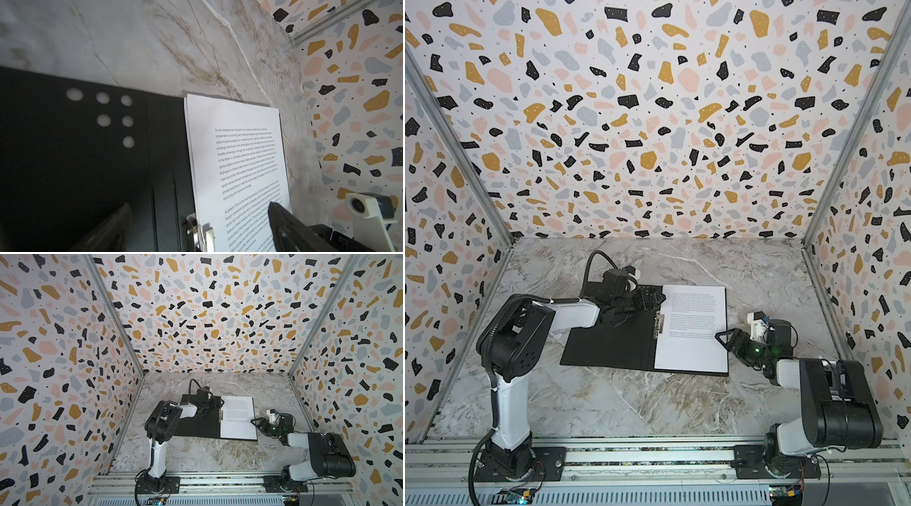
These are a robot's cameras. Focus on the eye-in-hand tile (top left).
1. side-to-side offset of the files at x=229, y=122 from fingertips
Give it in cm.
4.2 right
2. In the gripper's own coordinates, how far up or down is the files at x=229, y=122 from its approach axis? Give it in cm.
1.7 up
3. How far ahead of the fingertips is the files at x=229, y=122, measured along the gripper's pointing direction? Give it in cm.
10.7
